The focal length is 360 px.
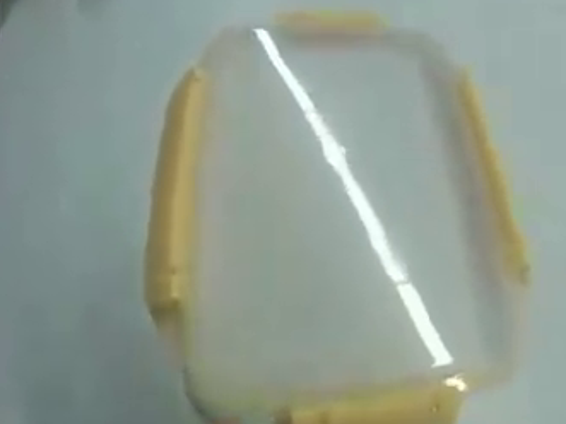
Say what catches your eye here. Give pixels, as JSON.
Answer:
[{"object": "clear plastic lid", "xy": [329, 226]}]

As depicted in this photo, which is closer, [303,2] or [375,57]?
[375,57]

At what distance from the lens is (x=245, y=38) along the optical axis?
21.3cm

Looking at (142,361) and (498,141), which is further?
(498,141)

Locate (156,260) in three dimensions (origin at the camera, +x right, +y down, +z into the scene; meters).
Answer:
(-0.055, 0.018, 0.147)

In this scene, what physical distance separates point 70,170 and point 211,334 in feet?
0.409

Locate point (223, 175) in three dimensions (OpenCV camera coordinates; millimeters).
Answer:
(-28, -18, 168)

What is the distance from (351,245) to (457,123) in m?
0.096

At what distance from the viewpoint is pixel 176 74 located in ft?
0.661

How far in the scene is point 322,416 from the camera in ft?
0.357

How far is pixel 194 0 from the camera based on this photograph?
0.241m

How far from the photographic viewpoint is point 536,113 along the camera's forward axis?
7.36 inches

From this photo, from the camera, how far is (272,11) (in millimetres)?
227

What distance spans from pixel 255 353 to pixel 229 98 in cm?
13.0

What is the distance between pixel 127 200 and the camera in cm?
16.5

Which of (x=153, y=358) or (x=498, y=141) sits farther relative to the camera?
(x=498, y=141)

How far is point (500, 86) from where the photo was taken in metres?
0.196

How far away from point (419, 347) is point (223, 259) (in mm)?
89
